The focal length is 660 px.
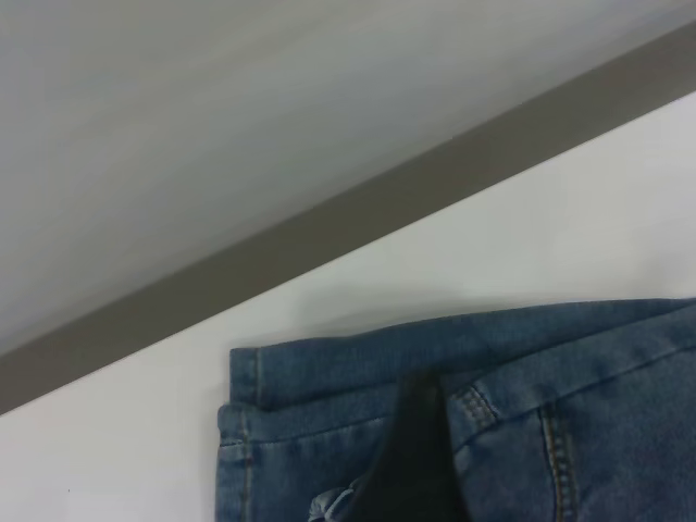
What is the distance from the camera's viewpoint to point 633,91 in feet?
1.336

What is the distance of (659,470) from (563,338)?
0.080m

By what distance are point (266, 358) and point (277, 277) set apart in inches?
1.88

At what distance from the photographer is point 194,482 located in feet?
1.201

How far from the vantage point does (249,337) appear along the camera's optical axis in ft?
1.245

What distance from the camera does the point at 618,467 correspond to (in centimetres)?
34.8

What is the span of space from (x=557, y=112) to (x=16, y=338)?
1.146 feet

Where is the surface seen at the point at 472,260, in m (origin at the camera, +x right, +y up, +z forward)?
(0.068, 0.005, 0.383)

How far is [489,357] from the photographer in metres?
0.363

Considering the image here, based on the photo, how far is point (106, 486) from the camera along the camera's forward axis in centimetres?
36.7

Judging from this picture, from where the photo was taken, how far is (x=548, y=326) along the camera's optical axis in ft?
1.203

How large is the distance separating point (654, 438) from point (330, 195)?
22.3 cm

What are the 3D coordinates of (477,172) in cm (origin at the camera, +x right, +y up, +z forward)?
(7.4, 5.8, 40.2)

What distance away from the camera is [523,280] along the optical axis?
0.379m

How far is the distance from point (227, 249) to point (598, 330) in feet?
0.713

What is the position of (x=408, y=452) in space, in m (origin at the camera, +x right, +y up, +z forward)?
(0.008, -0.026, 0.095)

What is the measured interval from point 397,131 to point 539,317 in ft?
0.459

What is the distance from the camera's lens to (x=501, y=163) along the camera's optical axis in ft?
1.318
